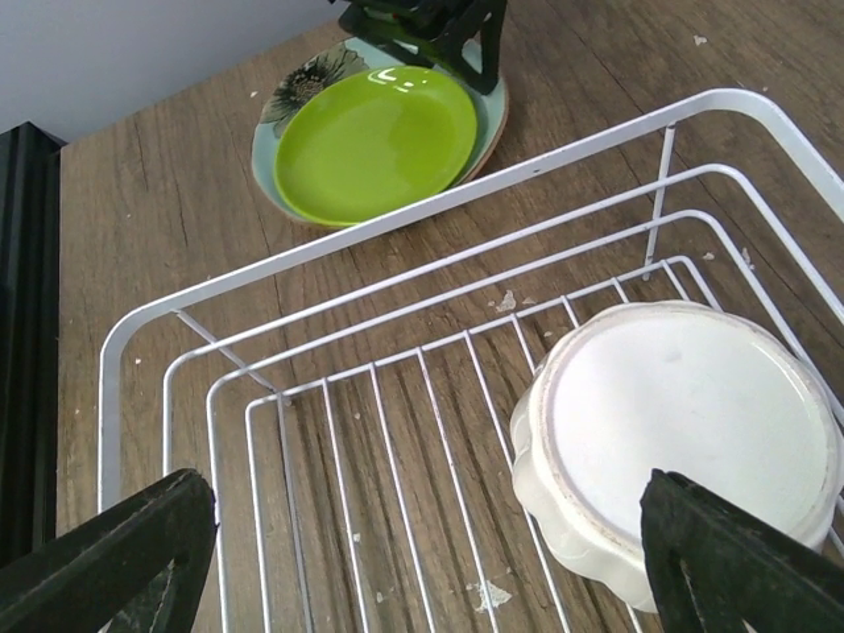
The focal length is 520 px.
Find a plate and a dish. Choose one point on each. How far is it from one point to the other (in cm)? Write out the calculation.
Plate: pixel (383, 141), depth ≈ 39.1 cm
Dish: pixel (669, 385), depth ≈ 21.9 cm
Difference in the image plane ≈ 21.1 cm
Depth difference = 39.1 - 21.9 = 17.2 cm
Distance = sqrt(difference in the image plane^2 + depth difference^2) = sqrt(21.1^2 + 17.2^2) = 27.2 cm
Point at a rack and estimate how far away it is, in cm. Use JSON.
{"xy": [300, 408], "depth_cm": 32.6}
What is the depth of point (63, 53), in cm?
50.3
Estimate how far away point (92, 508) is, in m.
0.331
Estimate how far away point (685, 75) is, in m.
0.360
